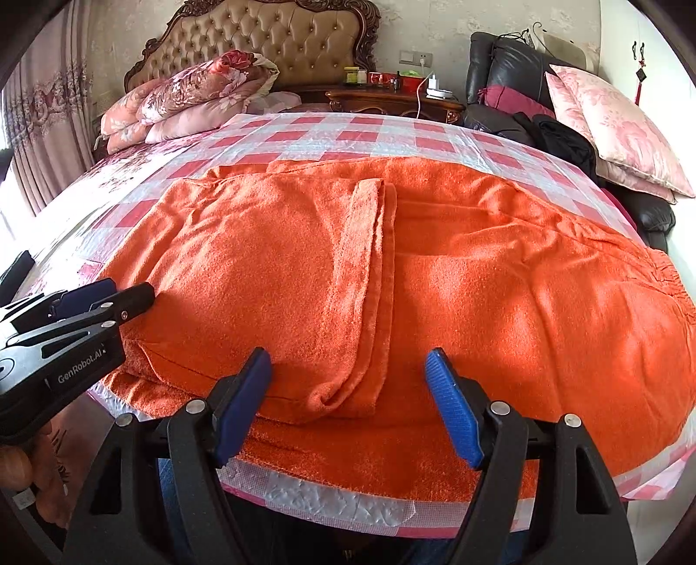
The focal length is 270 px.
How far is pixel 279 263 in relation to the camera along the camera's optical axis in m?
0.15

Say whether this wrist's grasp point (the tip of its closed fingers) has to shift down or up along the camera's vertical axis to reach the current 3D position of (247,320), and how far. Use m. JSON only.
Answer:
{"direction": "up", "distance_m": 0.021}

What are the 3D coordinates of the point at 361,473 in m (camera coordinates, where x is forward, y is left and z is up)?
(0.083, -0.005, -0.069)

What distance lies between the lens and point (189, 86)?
0.74 m

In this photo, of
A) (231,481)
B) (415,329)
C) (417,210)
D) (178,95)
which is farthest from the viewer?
(178,95)

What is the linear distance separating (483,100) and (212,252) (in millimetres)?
1146

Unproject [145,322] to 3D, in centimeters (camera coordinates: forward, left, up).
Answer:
(12.7, 12.2, -2.0)

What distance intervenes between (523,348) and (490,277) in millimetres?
45

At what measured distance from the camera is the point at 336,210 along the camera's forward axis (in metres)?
0.18

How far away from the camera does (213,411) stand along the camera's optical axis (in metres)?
0.07

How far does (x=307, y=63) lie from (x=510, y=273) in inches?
61.19

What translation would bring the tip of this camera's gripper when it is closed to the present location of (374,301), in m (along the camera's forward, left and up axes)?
(0.004, -0.012, 0.030)

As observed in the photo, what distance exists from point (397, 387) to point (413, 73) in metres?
1.40

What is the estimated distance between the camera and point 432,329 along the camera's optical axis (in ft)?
0.41

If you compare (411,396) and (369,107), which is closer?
(411,396)

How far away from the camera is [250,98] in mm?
967

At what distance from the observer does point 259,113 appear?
3.256ft

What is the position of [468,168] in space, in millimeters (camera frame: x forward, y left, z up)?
(196, -102, 102)

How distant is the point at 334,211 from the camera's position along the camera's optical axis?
0.18 meters

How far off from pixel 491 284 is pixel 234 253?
0.509ft

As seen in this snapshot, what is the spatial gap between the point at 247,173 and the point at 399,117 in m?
0.37

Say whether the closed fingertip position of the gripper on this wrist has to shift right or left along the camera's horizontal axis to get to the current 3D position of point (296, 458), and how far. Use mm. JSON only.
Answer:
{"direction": "left", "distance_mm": 21}

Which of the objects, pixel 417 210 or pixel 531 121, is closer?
pixel 417 210

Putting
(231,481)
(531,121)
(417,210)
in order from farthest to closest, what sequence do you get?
(531,121) > (417,210) > (231,481)

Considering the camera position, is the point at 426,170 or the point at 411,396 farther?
the point at 426,170

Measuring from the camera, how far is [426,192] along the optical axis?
0.649 ft

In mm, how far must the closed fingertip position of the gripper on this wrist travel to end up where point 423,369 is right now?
36
